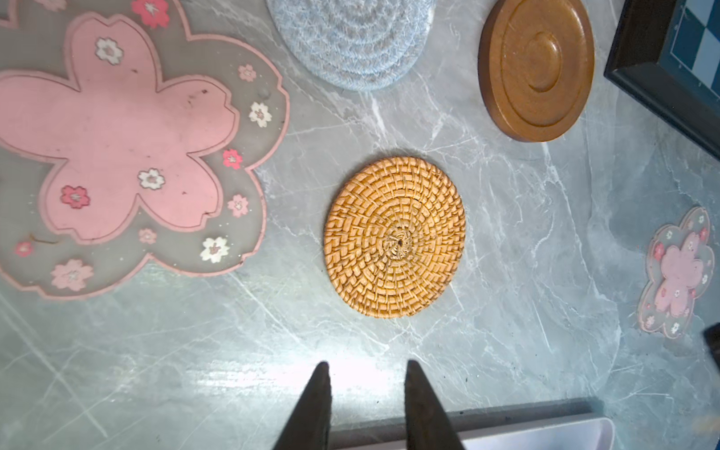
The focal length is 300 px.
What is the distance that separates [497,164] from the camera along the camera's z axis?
230mm

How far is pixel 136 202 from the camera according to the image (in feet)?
0.507

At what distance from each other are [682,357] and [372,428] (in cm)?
45.1

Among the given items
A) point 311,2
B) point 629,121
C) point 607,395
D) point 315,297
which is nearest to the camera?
point 311,2

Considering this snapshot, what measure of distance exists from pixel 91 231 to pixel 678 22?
1.363ft

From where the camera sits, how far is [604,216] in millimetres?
285

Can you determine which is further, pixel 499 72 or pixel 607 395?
pixel 607 395

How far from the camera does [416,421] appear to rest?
0.240 feet

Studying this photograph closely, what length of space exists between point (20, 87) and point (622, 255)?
46.8cm

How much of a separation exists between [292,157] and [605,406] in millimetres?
435

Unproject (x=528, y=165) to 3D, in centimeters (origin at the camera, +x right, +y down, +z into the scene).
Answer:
(14.0, -4.6, 24.0)

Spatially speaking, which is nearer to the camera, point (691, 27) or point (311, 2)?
point (311, 2)

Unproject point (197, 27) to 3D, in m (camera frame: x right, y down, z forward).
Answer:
(-0.082, -0.094, 0.149)

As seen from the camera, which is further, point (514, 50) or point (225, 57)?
point (514, 50)

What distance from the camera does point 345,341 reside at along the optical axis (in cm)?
21.4

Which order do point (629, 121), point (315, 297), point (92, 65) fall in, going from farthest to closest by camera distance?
point (629, 121)
point (315, 297)
point (92, 65)

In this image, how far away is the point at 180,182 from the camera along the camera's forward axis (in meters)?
0.159

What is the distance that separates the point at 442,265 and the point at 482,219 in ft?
0.163

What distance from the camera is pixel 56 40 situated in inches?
5.22

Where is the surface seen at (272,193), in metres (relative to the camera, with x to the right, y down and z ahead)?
(-0.051, -0.018, 0.177)

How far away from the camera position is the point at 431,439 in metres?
0.066

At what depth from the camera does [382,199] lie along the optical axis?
197 millimetres

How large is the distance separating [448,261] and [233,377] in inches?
6.25
